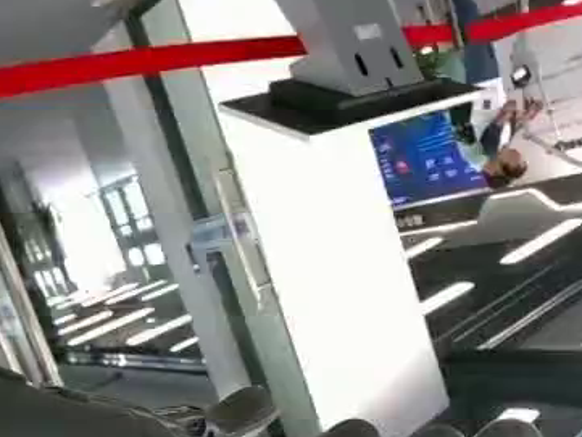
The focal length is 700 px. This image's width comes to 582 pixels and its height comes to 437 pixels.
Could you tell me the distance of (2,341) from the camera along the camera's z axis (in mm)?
2987

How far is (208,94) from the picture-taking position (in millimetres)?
3478

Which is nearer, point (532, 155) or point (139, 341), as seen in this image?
point (139, 341)

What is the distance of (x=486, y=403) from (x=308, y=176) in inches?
70.12

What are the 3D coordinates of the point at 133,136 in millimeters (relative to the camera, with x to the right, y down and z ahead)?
(-897, -468, 4203)

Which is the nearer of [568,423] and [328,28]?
[328,28]

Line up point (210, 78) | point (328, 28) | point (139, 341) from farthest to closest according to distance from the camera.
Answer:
point (139, 341), point (210, 78), point (328, 28)

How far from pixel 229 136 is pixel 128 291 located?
1520 mm

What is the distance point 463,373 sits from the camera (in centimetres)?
444.8

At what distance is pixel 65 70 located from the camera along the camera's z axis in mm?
1235

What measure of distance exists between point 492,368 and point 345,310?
122.0cm

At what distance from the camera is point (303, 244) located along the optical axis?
3665 millimetres

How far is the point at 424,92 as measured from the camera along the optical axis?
1464 millimetres

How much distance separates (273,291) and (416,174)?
394.7 cm

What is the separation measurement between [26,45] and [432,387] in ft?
9.57

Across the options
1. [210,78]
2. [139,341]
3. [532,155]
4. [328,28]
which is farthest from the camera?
[532,155]

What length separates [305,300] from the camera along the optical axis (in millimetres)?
3637

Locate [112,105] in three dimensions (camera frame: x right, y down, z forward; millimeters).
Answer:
(-1074, -680, 4457)

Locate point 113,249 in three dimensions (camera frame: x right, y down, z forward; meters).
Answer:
(-1.081, 0.197, 4.459)

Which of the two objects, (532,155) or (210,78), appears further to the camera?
(532,155)

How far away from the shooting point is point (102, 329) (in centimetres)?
462.1

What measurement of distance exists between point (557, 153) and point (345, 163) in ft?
12.51

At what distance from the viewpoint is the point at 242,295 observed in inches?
151.42
